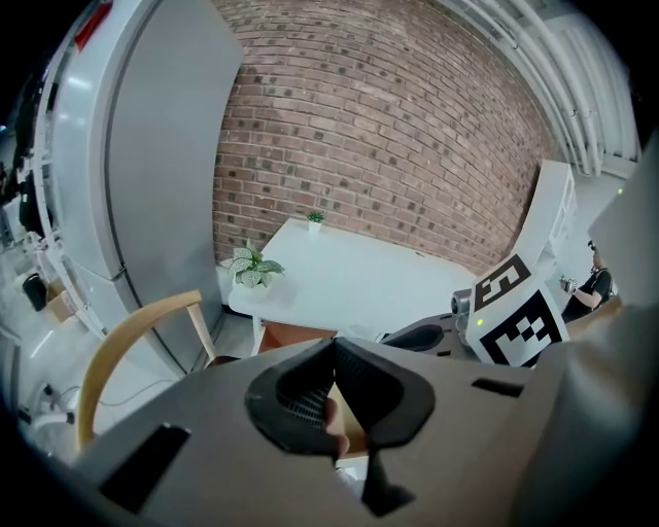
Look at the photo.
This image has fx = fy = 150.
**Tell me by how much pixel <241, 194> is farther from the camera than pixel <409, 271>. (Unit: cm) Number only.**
11.3

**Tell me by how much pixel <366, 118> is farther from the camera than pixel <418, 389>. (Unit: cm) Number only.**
51.7

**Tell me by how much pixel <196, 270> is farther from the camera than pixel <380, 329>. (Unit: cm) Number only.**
33.4

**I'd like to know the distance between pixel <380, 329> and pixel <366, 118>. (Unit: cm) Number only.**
84.8

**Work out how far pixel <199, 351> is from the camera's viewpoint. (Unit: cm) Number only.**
65.3

